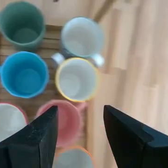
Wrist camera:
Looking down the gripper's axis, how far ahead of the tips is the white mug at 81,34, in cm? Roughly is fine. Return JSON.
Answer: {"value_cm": 26}
